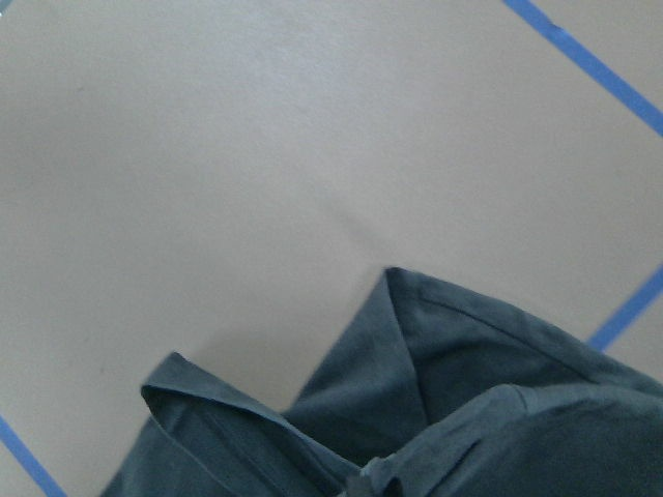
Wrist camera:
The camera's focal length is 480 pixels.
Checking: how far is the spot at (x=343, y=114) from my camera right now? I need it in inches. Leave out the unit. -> 11
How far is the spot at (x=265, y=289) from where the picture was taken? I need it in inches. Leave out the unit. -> 11
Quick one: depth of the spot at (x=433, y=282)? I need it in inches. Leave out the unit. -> 10
